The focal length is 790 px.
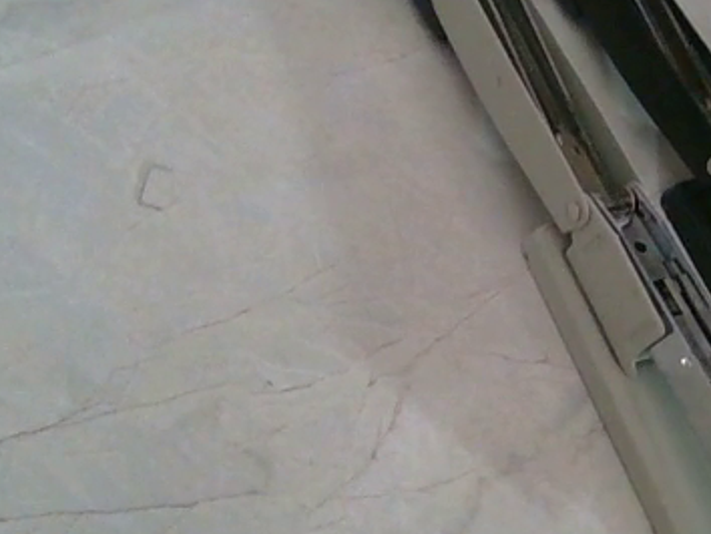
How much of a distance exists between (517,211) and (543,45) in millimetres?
50

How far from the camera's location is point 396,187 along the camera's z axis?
0.227 meters

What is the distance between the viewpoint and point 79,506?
16.8 centimetres

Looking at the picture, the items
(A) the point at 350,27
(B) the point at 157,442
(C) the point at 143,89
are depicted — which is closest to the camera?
(B) the point at 157,442

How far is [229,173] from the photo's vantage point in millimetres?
217

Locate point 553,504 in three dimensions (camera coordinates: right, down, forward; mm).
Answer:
(49, 59, 189)

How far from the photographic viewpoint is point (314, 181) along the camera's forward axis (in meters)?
0.222

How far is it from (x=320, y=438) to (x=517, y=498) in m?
0.051

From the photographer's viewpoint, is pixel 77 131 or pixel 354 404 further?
pixel 77 131

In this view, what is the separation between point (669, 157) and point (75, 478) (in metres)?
0.204

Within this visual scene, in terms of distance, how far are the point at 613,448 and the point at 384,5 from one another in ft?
0.521

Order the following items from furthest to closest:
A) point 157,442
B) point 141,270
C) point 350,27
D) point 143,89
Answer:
point 350,27
point 143,89
point 141,270
point 157,442

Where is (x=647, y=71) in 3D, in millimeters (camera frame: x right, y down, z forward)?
(95, -64, 251)

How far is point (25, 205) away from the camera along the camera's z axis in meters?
0.200

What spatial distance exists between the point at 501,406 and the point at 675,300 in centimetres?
5.4

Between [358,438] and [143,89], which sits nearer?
[358,438]

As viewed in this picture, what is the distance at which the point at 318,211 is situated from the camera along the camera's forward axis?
8.56 inches

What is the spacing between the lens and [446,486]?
0.611 ft

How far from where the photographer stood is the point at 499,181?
23.7cm

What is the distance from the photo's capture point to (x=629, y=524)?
191 mm

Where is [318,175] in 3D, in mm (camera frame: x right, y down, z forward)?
(-10, -25, 224)

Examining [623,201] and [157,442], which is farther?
[623,201]

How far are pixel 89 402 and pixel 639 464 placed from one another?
0.439 ft
